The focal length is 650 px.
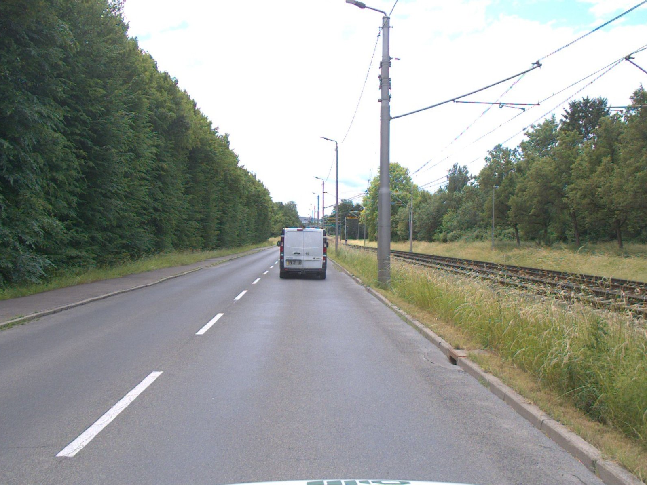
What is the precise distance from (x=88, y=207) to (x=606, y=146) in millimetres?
36816

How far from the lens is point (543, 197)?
55.5 m

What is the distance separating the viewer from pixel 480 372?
7619mm

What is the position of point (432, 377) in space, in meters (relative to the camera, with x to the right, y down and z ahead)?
(1.26, 1.49, 7.58)

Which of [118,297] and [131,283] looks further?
[131,283]

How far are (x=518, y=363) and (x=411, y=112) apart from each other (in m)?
15.0

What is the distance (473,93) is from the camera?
863 inches

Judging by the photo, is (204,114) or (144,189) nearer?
(144,189)

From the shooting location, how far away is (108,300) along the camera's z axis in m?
17.8

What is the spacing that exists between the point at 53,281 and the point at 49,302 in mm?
6855

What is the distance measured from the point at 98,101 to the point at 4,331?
1669 centimetres

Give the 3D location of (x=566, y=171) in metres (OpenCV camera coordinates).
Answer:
(19.61, -5.50, 52.63)

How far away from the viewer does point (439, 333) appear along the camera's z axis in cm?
1035

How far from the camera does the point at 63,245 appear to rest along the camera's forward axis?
979 inches

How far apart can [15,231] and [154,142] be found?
727 inches

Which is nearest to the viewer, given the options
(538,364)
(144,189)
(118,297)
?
(538,364)

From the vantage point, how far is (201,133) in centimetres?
4652

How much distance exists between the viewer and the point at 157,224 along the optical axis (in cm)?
4011

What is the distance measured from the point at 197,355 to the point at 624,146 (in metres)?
39.0

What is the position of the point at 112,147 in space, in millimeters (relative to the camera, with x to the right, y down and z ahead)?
(-8538, -3682, 26439)

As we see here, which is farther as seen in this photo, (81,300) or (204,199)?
(204,199)

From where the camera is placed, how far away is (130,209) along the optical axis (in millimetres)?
32093

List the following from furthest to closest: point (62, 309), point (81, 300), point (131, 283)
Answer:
1. point (131, 283)
2. point (81, 300)
3. point (62, 309)
